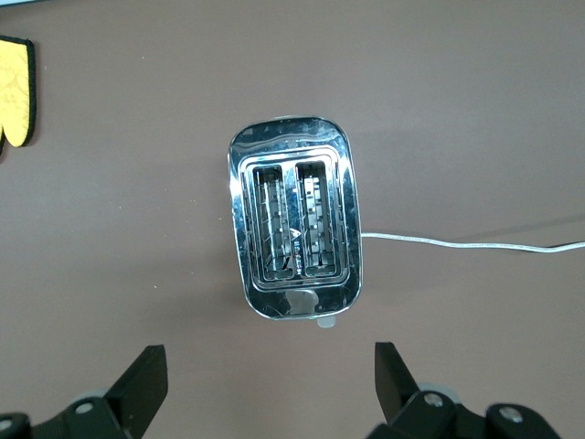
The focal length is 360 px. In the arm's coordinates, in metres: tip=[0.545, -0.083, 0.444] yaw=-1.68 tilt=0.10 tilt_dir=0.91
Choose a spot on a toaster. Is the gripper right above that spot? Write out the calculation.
Toaster: at (295, 230)
Going straight down, the gripper lands at: (301, 255)
Error right in the image ≈ -0.007 m
Error up in the image ≈ 0.031 m
Image right, in the arm's axes = (cos(yaw), sin(yaw)) = (cos(-1.68), sin(-1.68)) = (-0.109, -0.994)
Image up, in the arm's axes = (-sin(yaw), cos(yaw)) = (0.994, -0.109)
Move = error right × image right + error up × image up = -0.007 × (-0.109, -0.994) + 0.031 × (0.994, -0.109) = (0.032, 0.004) m
New position = tip + move = (0.545, -0.083) + (0.032, 0.004) = (0.577, -0.079) m
Length of the move = √(0.032² + 0.004²) = 0.032 m
Lined up (within 0.02 m)? 0.032 ≥ 0.02, so no
